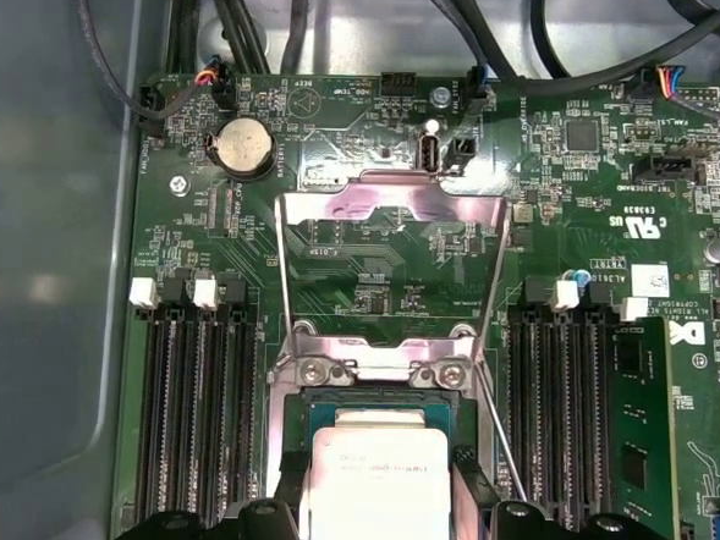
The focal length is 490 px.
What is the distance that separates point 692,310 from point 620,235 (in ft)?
0.12

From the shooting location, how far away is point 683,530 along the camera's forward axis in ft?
0.51

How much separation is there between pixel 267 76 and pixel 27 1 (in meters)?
0.08

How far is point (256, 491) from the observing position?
0.16m

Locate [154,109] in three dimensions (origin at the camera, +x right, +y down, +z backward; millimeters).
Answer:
(-73, -57, -170)

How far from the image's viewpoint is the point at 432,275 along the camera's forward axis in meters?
0.17

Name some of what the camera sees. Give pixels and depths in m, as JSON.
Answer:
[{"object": "socket", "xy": [379, 367], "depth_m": 0.164}]

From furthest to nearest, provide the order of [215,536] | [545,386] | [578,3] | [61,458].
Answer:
[578,3], [545,386], [61,458], [215,536]

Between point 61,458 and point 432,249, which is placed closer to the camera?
point 61,458

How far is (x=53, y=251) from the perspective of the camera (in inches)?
5.25

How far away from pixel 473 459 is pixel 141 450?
110 mm

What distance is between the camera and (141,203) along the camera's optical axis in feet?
0.57

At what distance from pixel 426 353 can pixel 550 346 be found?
42 millimetres

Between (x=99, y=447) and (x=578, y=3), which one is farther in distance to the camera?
(x=578, y=3)

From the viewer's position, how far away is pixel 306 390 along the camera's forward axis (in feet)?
0.53

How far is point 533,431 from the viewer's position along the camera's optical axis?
16.2 cm

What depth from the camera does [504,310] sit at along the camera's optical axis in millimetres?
170

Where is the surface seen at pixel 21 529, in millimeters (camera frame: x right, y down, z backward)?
(-87, 67, -122)
